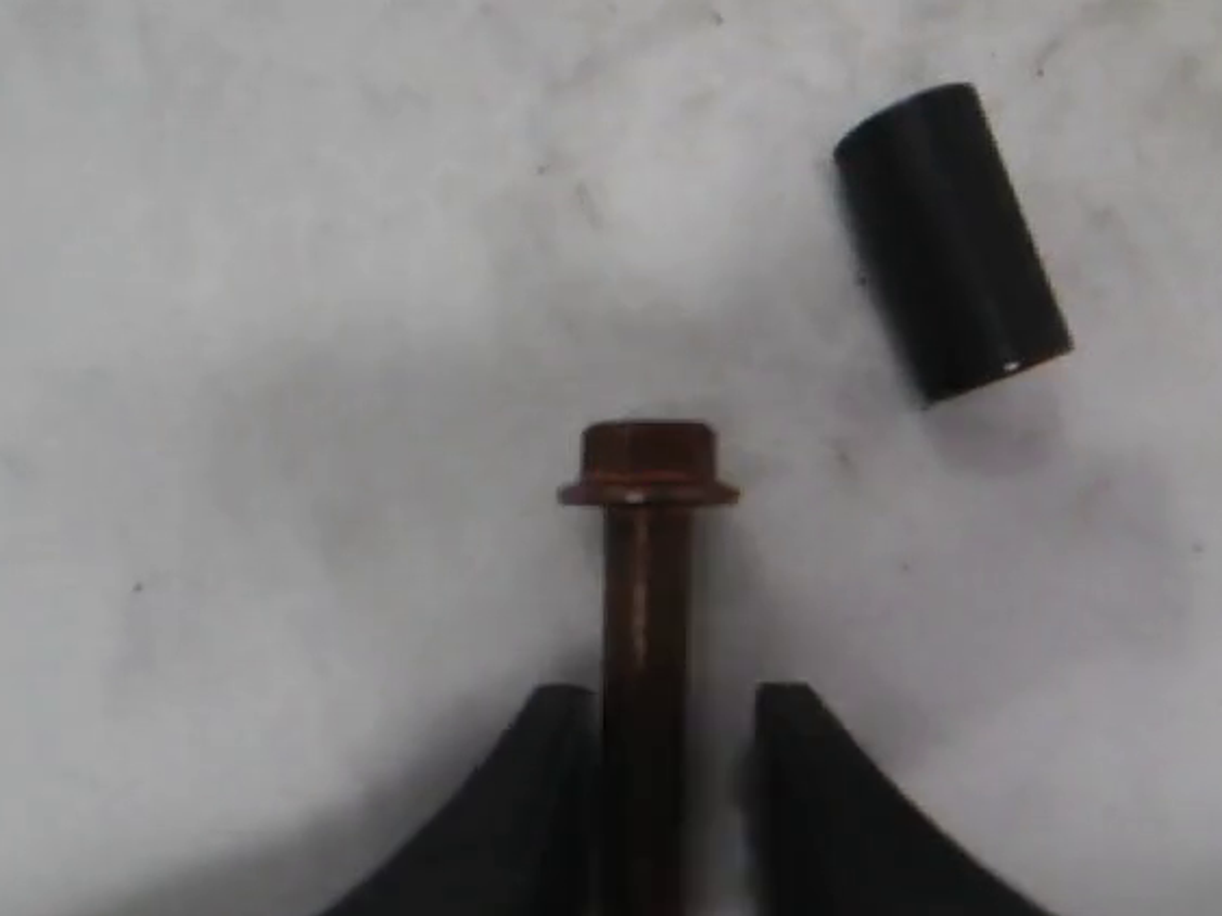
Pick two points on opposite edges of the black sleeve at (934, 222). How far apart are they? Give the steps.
Real span ~ 3.2 cm
Edge pixels: (890, 108), (995, 381)
Span in the image = sqrt((995 - 890)**2 + (381 - 108)**2) = 292 px
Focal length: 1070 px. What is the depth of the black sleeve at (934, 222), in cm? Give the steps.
Depth = focal length * real span / span in the image = 1070 * 3.2 / 292 = 11.7 cm
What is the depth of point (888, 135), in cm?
11.9
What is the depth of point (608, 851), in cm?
11.4
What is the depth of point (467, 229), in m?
0.126
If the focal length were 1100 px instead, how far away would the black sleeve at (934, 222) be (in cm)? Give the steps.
Depth = focal length * real span / span in the image = 1100 * 3.2 / 292 = 12.1 cm
